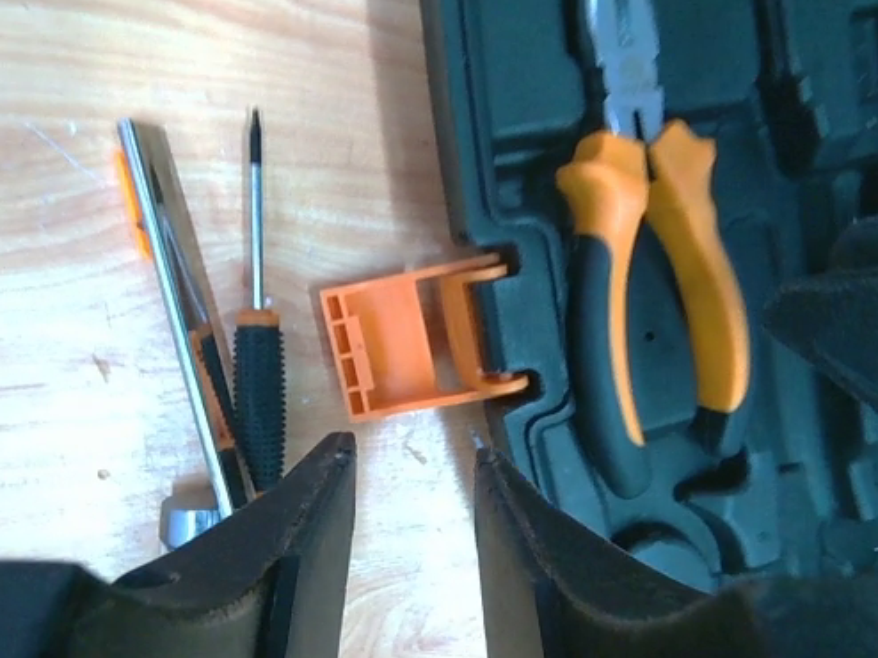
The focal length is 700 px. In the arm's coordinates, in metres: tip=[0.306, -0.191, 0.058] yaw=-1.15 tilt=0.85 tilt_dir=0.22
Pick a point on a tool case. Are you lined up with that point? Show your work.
Tool case: pixel (818, 56)
Where the gripper would land, going straight down: (377, 430)
Offset right in the image ≈ 0.111 m
Offset up in the image ≈ 0.104 m
Image right, in the arm's axes = (cos(yaw), sin(yaw)) = (cos(-1.15), sin(-1.15)) = (0.408, -0.913)
Image up, in the arm's axes = (-sin(yaw), cos(yaw)) = (0.913, 0.408)
Move = offset right · image right + offset up · image up = 0.111 · (0.408, -0.913) + 0.104 · (0.913, 0.408) = (0.140, -0.059) m
Target = tip + move = (0.306, -0.191) + (0.140, -0.059) = (0.446, -0.250) m
Length of the move = √(0.140² + (-0.059)²) = 0.152 m
Lined up (within 0.02 m)? 0.152 ≥ 0.02, so no
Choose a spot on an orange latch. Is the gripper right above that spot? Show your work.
Orange latch: pixel (383, 335)
Where the gripper would land, going straight down: (377, 430)
Offset right in the image ≈ -0.001 m
Offset up in the image ≈ 0.027 m
Image right, in the arm's axes = (cos(yaw), sin(yaw)) = (cos(-1.15), sin(-1.15)) = (0.408, -0.913)
Image up, in the arm's axes = (-sin(yaw), cos(yaw)) = (0.913, 0.408)
Move = offset right · image right + offset up · image up = -0.001 · (0.408, -0.913) + 0.027 · (0.913, 0.408) = (0.024, 0.012) m
Target = tip + move = (0.306, -0.191) + (0.024, 0.012) = (0.330, -0.179) m
Length of the move = √(0.024² + 0.012²) = 0.027 m
Lined up (within 0.02 m)? 0.027 ≥ 0.02, so no
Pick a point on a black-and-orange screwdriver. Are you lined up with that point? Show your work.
Black-and-orange screwdriver: pixel (260, 374)
Where the gripper would land, going straight down: (377, 430)
Offset right in the image ≈ -0.032 m
Offset up in the image ≈ 0.017 m
Image right, in the arm's axes = (cos(yaw), sin(yaw)) = (cos(-1.15), sin(-1.15)) = (0.408, -0.913)
Image up, in the arm's axes = (-sin(yaw), cos(yaw)) = (0.913, 0.408)
Move = offset right · image right + offset up · image up = -0.032 · (0.408, -0.913) + 0.017 · (0.913, 0.408) = (0.002, 0.036) m
Target = tip + move = (0.306, -0.191) + (0.002, 0.036) = (0.308, -0.155) m
Length of the move = √(0.002² + 0.036²) = 0.036 m
Lined up (within 0.02 m)? 0.036 ≥ 0.02, so no
